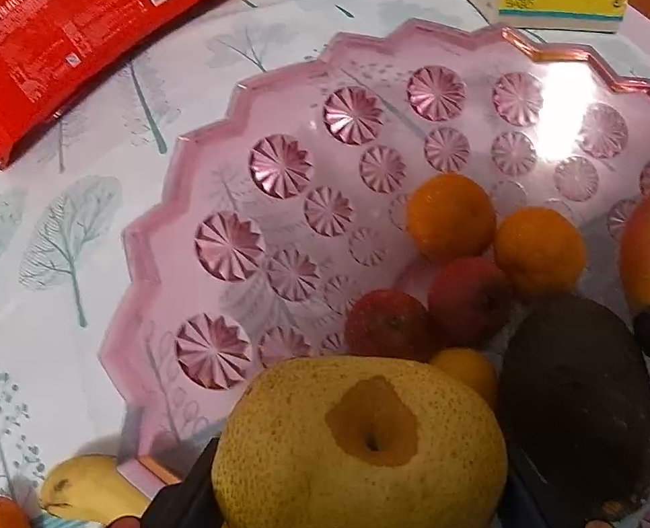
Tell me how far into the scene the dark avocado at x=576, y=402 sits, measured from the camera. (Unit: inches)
Its depth is about 4.1 in.
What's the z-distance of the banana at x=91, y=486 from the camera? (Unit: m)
It's 0.139 m away.
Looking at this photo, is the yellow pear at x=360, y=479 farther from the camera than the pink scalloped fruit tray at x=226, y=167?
Nope.
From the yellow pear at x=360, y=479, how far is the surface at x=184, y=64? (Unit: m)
It comes to 0.354 m.
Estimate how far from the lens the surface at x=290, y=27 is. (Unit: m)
0.317 m from the camera.
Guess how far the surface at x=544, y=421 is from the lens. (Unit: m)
Looks like 0.111 m.
